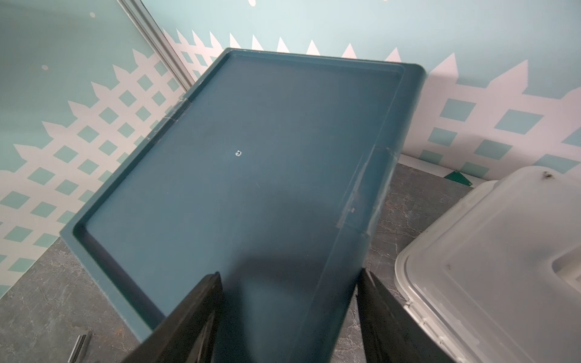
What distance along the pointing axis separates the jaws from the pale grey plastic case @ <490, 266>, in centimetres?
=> 4.3
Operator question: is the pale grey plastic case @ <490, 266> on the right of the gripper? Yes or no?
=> Yes
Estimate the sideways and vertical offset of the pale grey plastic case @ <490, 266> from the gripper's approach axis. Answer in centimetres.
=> right: 14.9 / down: 3.4
